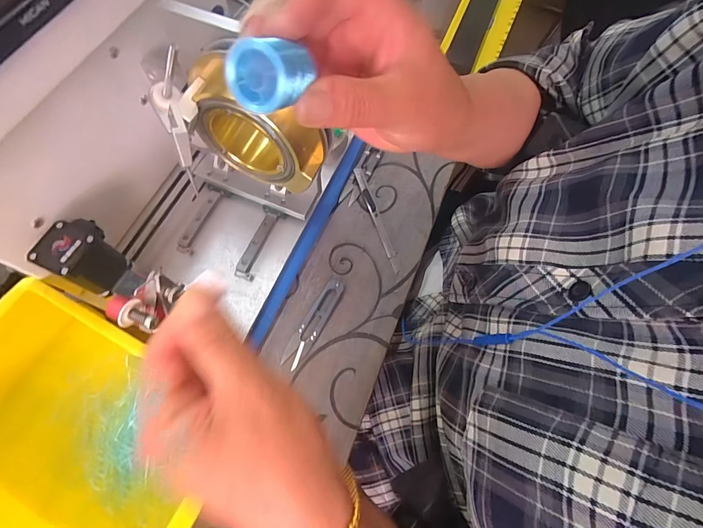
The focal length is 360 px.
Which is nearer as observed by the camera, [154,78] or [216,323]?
[216,323]

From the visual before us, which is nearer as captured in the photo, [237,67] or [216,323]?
[237,67]

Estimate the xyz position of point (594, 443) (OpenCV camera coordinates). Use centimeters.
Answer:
(11.0, 8.2, 16.5)

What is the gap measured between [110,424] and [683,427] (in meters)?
0.413

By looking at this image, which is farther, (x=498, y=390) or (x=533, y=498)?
(x=498, y=390)

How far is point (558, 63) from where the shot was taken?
0.303m

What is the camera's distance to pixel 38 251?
0.292 metres

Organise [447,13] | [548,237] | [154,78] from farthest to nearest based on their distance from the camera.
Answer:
[447,13], [154,78], [548,237]

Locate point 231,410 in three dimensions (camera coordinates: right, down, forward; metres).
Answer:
(-0.051, 0.062, 0.153)

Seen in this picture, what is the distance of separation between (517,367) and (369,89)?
17.5 cm

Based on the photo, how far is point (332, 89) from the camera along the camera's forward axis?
0.161 meters

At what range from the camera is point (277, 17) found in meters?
0.147

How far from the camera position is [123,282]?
269 millimetres

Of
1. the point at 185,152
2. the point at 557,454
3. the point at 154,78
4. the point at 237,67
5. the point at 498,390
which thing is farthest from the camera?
the point at 154,78

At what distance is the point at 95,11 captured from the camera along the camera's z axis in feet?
0.826

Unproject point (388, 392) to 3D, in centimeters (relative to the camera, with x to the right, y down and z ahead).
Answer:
(4.0, 14.1, 39.6)

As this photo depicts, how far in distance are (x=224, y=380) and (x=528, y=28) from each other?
1608 millimetres

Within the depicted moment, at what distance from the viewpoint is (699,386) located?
0.152 meters

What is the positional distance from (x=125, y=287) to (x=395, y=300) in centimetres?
25.5

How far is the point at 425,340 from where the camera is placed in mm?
356

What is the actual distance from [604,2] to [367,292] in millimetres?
1013

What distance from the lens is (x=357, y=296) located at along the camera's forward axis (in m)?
0.401

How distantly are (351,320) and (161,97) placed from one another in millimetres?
265
